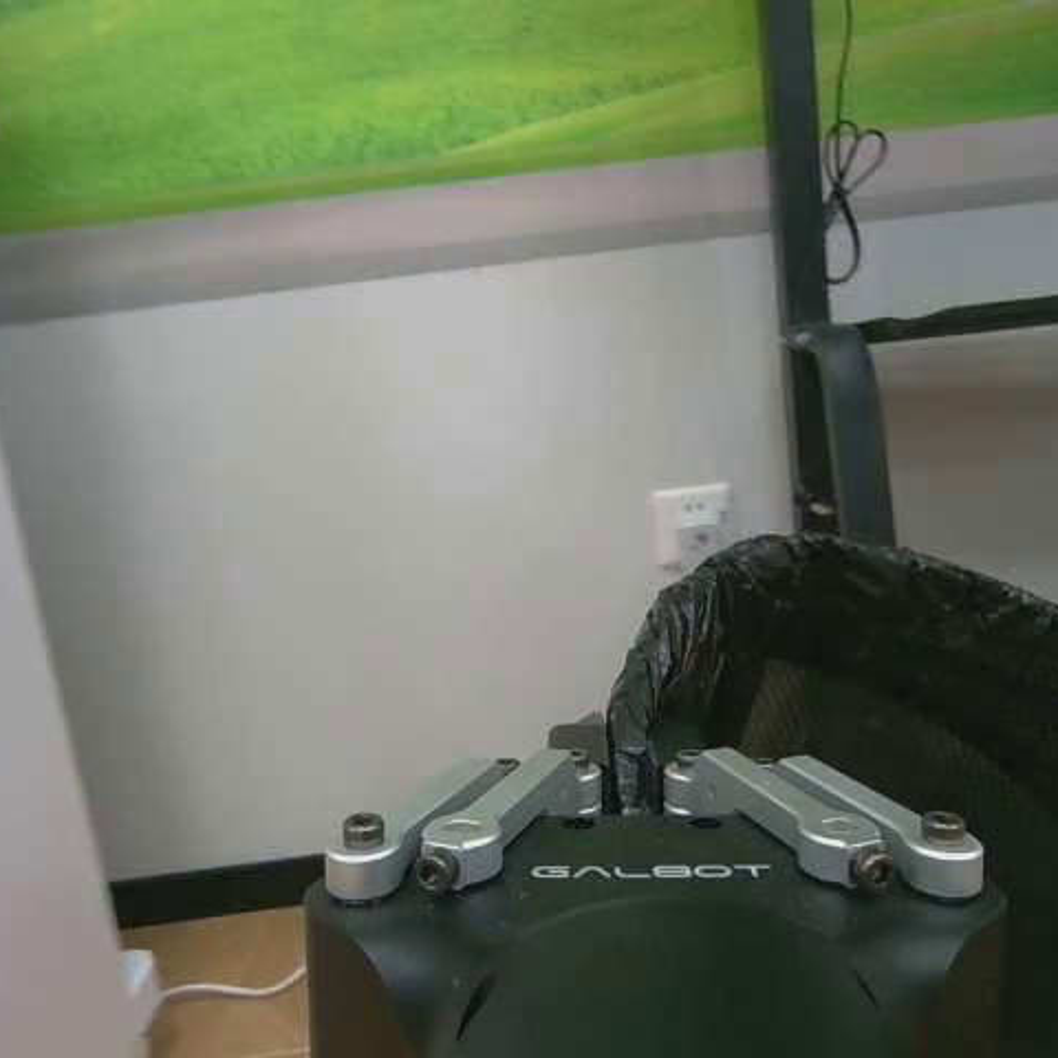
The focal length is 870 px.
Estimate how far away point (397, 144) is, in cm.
85.8
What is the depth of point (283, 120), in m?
0.847
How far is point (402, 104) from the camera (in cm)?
85.0
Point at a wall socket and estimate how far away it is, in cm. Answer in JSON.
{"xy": [691, 516], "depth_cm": 93.5}
